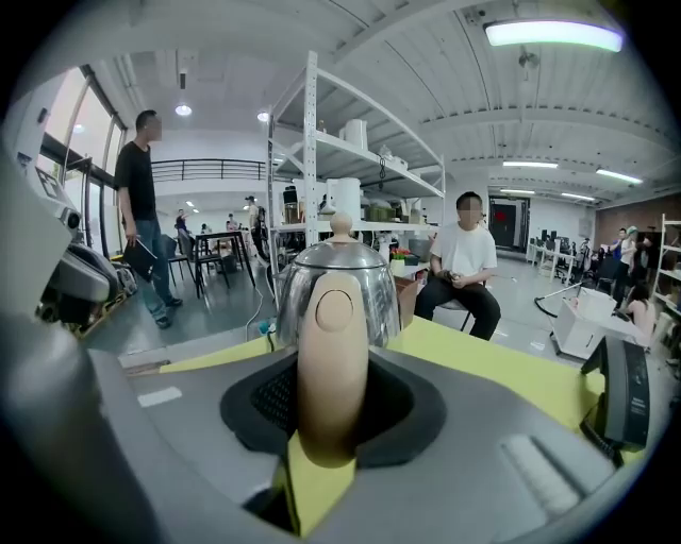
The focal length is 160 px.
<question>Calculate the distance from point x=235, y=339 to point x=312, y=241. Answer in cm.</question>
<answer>That's roughly 93.7 cm.</answer>
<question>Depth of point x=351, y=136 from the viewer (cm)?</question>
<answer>It's roughly 87.7 cm from the lens.</answer>
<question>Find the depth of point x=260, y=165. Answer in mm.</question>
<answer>Somewhere near 5261 mm.</answer>
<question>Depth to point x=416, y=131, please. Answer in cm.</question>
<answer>About 215.3 cm from the camera.</answer>
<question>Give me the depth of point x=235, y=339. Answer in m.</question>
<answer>Around 0.996 m.</answer>
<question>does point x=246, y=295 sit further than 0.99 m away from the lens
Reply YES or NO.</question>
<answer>YES</answer>
